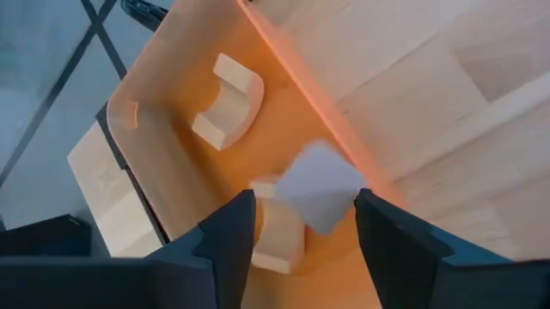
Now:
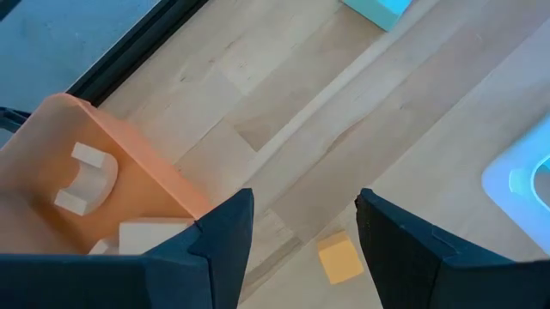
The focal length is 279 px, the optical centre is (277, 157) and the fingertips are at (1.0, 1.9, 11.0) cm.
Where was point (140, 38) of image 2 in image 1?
out of view
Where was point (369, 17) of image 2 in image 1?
out of view
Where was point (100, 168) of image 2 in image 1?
[243, 92]
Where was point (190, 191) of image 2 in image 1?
[359, 145]
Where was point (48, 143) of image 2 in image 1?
[189, 51]
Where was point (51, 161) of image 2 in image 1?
[191, 75]
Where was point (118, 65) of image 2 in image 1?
out of view
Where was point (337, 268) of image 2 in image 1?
out of view
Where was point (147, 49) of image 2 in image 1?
out of view
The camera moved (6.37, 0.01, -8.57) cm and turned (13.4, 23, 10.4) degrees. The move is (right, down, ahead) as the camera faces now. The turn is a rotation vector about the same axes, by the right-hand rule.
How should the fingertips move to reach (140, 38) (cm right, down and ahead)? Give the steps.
In image 1: out of view, so can't triangulate
Estimated depth ≈ 27.8 cm
Right of the camera ≈ -13.8 cm
Down from the camera ≈ -12.1 cm
From the fingertips = (right, down, depth) - fingertips = (-13.8, -12.1, 27.8) - (1.0, 1.9, 11.0) = (-14.8, -14.0, 16.8) cm
Would closing now pinch that exact spot? no
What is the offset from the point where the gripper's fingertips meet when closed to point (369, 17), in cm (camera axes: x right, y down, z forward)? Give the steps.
In image 1: out of view, so can't triangulate
Estimated depth ≈ 26.6 cm
Right of the camera ≈ 8.9 cm
Down from the camera ≈ -13.5 cm
From the fingertips = (right, down, depth) - fingertips = (8.9, -13.5, 26.6) - (1.0, 1.9, 11.0) = (7.9, -15.4, 15.6) cm
Would closing now pinch that exact spot? no
